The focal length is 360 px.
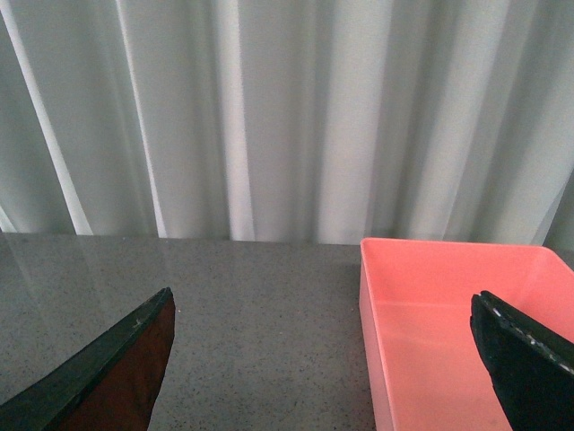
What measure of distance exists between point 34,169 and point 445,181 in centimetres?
72.8

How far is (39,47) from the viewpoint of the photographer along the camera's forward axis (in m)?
0.511

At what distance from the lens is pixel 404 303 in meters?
0.524

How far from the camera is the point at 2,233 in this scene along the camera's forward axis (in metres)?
0.690

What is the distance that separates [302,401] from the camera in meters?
0.391

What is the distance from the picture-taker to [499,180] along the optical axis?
62.2 centimetres

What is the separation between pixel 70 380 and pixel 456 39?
571mm

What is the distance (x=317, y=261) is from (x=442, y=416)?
30.4 cm

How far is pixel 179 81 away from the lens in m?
0.550

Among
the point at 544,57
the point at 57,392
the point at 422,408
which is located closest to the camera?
the point at 57,392

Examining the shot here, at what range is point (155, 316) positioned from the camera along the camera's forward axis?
86 mm

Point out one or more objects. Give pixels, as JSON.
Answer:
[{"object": "pink bin", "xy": [458, 323]}]

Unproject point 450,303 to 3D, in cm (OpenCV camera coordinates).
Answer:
(23.9, 12.3, 52.0)

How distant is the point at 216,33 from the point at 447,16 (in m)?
0.322

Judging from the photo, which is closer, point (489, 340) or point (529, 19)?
point (489, 340)

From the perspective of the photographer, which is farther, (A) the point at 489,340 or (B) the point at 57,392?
(A) the point at 489,340

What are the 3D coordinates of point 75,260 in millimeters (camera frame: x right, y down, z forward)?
(-367, 71, 615)

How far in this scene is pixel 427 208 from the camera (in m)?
0.619
